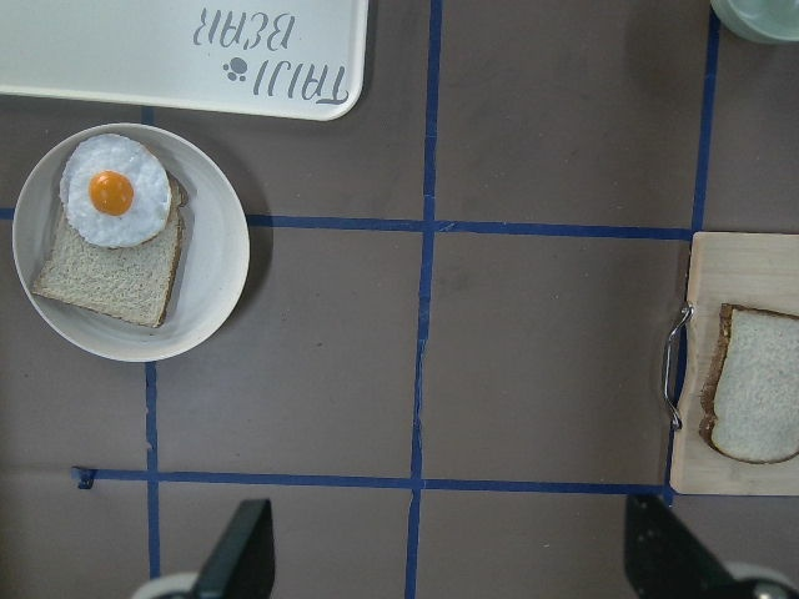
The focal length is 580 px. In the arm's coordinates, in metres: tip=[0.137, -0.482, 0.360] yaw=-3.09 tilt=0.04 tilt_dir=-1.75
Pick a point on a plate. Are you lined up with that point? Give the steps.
Plate: pixel (215, 255)
Going straight down, the gripper lands at: (412, 337)
Offset right in the picture ~ -0.171 m
Offset up in the picture ~ 0.077 m
Picture right, in the arm's axes = (cos(yaw), sin(yaw)) = (cos(-3.09), sin(-3.09)) = (-0.999, -0.052)
Picture up, in the arm's axes = (-sin(yaw), cos(yaw)) = (0.052, -0.999)
Move = offset right * picture right + offset up * picture up = -0.171 * (-0.999, -0.052) + 0.077 * (0.052, -0.999) = (0.175, -0.068) m
New position = tip + move = (0.137, -0.482) + (0.175, -0.068) = (0.312, -0.550) m
Distance to move = sqrt(0.175**2 + (-0.068)**2) = 0.188 m
Lined up (within 0.02 m)? 0.188 >= 0.02, so no
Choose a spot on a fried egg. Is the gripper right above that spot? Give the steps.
Fried egg: pixel (115, 184)
Going straight down, the gripper lands at: (412, 337)
Offset right in the picture ~ -0.240 m
Offset up in the picture ~ 0.136 m
Picture right, in the arm's axes = (cos(yaw), sin(yaw)) = (cos(-3.09), sin(-3.09)) = (-0.999, -0.052)
Picture up, in the arm's axes = (-sin(yaw), cos(yaw)) = (0.052, -0.999)
Move = offset right * picture right + offset up * picture up = -0.240 * (-0.999, -0.052) + 0.136 * (0.052, -0.999) = (0.247, -0.123) m
New position = tip + move = (0.137, -0.482) + (0.247, -0.123) = (0.384, -0.605) m
Distance to move = sqrt(0.247**2 + (-0.123)**2) = 0.276 m
Lined up (within 0.02 m)? 0.276 >= 0.02, so no
